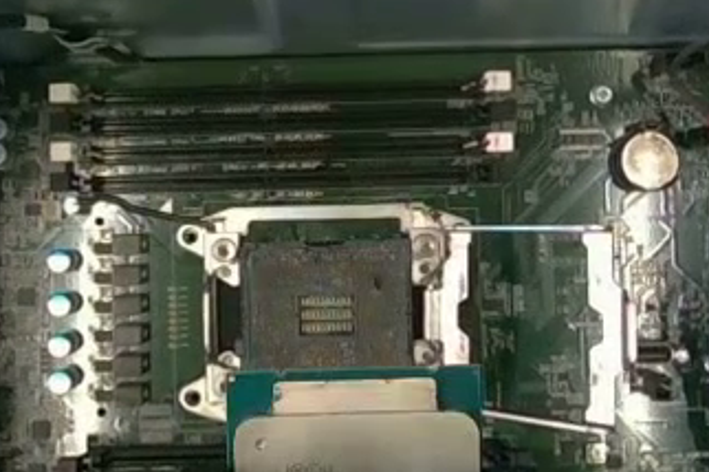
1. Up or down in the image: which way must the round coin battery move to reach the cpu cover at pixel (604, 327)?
down
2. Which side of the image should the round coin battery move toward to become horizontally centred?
left
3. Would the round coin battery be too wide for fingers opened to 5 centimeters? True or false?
false
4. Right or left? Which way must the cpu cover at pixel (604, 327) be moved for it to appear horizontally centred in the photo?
left
